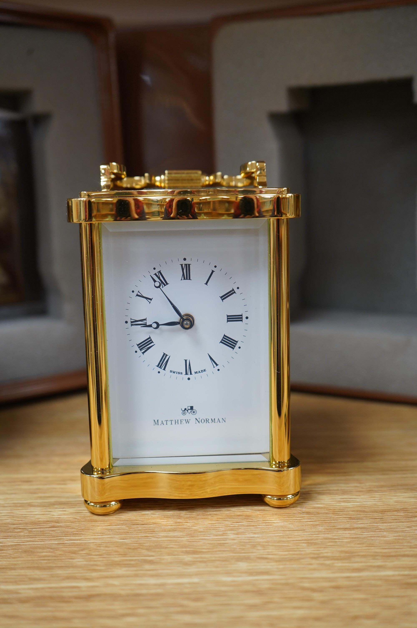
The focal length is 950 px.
| closer to camera (the brass carriage clock at (185, 337) vs the point at (292, 63)) | the brass carriage clock at (185, 337) |
| estimated depth of the gold clock case at (187, 476) | 33 cm |
| closest to lens, the point at (392, 9) or the point at (182, 314) | the point at (182, 314) |
